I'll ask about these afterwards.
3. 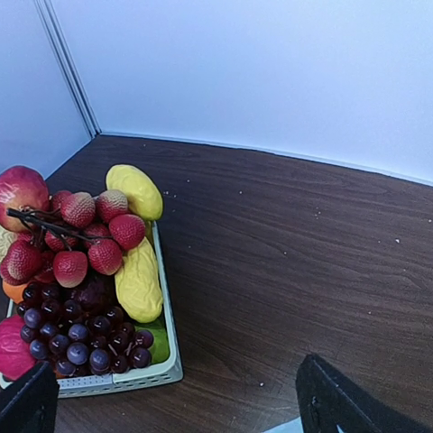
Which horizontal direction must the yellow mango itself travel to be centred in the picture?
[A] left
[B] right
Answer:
B
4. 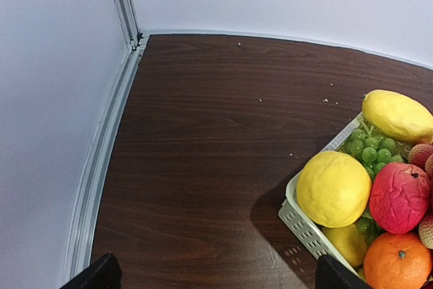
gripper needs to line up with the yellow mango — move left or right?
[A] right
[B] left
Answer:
A
